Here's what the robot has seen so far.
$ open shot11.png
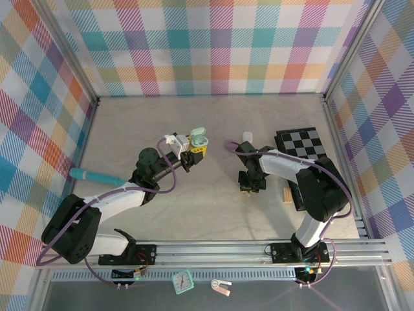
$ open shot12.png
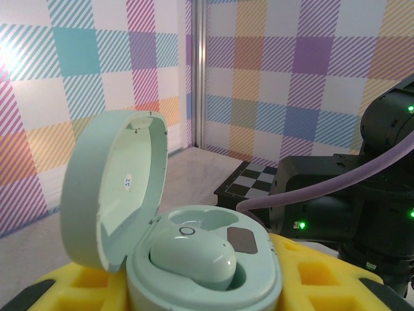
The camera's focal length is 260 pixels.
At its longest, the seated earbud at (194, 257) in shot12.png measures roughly 2.0 centimetres.
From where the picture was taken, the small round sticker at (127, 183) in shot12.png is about 8.5 centimetres away.
